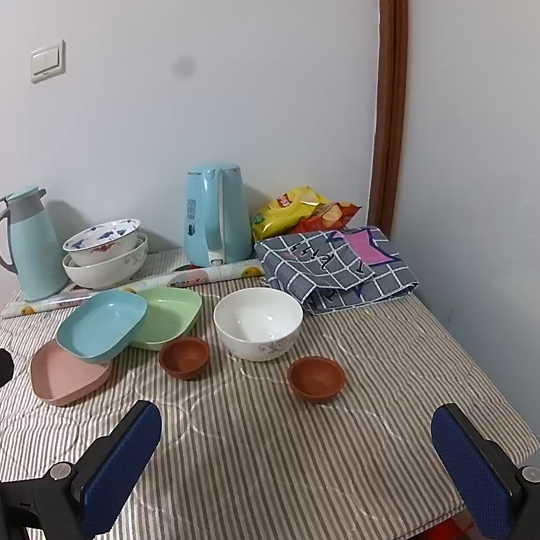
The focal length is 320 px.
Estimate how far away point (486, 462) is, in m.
0.071
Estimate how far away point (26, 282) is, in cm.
50.0
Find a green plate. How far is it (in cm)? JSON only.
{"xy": [174, 309], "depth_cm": 52.3}
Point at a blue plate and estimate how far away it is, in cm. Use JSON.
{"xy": [105, 323], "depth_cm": 43.6}
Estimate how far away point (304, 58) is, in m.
0.559
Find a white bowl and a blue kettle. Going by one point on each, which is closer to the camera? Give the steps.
White bowl: at (257, 323), depth ≈ 47.4 cm
Blue kettle: at (217, 225), depth ≈ 52.8 cm
Comparison: 47.4 < 52.8
Closer: white bowl
